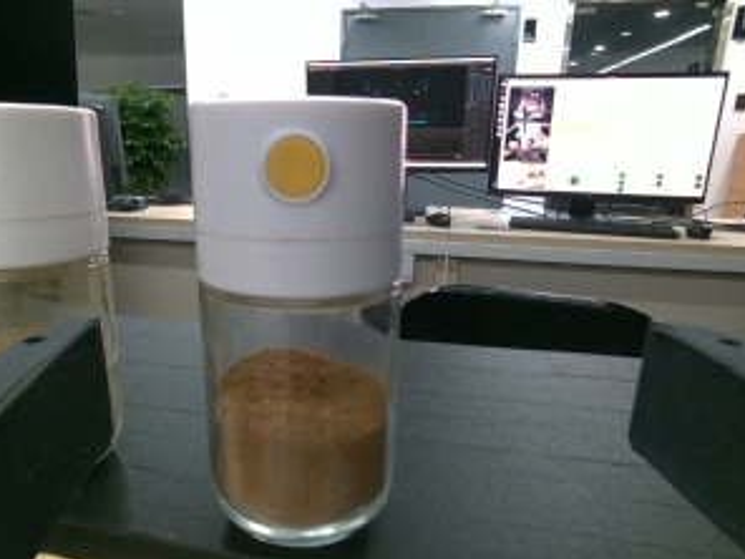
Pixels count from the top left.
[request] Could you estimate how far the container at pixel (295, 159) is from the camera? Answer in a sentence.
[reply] The camera sees the container at pixel (295, 159) at a depth of 12cm.
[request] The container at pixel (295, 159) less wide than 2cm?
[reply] No
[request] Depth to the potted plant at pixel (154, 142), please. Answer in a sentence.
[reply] The range from the camera to the potted plant at pixel (154, 142) is 431cm.
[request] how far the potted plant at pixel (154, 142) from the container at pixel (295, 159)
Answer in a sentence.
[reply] The container at pixel (295, 159) lies at a distance from the potted plant at pixel (154, 142) of about 455cm.
